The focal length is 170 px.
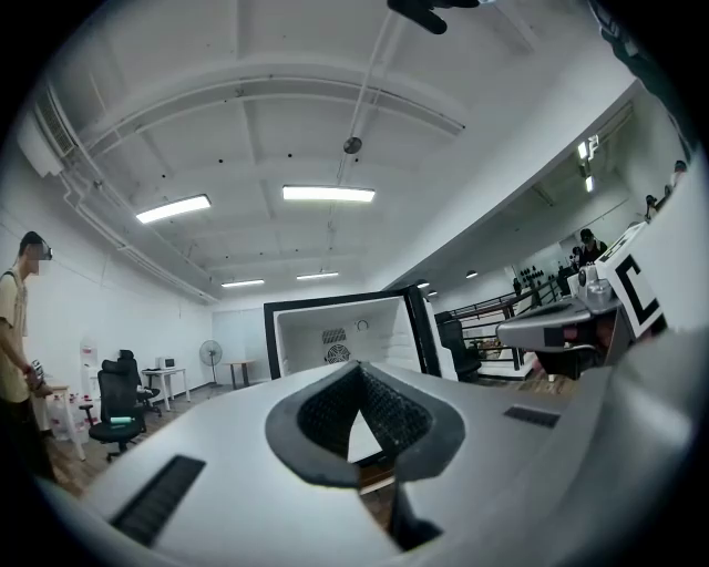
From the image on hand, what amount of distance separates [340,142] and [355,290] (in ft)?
14.118

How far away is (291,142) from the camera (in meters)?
1.747

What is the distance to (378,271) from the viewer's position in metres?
4.819

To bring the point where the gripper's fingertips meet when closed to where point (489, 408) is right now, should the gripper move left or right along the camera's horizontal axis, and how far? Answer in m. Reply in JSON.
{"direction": "right", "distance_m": 0.044}

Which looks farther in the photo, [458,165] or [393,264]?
[393,264]

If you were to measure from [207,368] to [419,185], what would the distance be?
6.929m

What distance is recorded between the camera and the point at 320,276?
16.787 feet

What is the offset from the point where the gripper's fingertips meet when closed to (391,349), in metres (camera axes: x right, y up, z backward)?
(0.121, -0.178, -0.447)

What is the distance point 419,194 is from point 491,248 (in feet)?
8.413

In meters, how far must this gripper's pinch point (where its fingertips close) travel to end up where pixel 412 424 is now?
0.055

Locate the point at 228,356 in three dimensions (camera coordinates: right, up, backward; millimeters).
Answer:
(-3561, -2048, -3832)

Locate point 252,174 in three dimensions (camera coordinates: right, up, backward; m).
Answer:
(-1.565, 1.668, -2.031)

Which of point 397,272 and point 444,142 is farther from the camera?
point 397,272

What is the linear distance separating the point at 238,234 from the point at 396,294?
13.002 ft

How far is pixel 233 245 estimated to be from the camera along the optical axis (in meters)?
3.459

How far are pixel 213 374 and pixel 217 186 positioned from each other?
479.2 cm

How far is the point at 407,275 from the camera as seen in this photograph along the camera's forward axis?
376.3 centimetres

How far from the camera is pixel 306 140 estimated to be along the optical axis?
5.799 feet

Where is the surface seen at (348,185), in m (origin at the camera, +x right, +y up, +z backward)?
(-0.116, 1.739, -2.693)

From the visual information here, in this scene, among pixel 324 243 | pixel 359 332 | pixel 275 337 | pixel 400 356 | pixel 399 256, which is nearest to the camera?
pixel 275 337

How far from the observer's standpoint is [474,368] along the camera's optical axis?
1.488m

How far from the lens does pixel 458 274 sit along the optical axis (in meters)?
4.684

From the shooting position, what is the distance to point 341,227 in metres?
3.835

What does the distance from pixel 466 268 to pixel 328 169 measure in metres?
4.477

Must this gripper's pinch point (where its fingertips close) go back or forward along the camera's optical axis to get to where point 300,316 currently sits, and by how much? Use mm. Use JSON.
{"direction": "forward", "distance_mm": 308}

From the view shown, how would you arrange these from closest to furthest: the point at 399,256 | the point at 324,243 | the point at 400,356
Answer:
the point at 400,356 → the point at 399,256 → the point at 324,243
